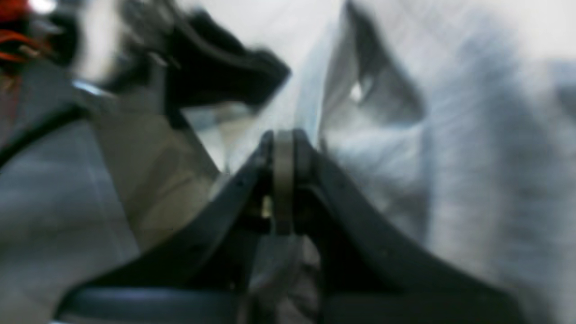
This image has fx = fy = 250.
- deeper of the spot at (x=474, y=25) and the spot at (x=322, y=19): The spot at (x=322, y=19).
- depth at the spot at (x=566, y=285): 10.7 centimeters.
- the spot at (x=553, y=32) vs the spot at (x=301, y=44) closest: The spot at (x=553, y=32).
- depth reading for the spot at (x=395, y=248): 5.7 centimeters.
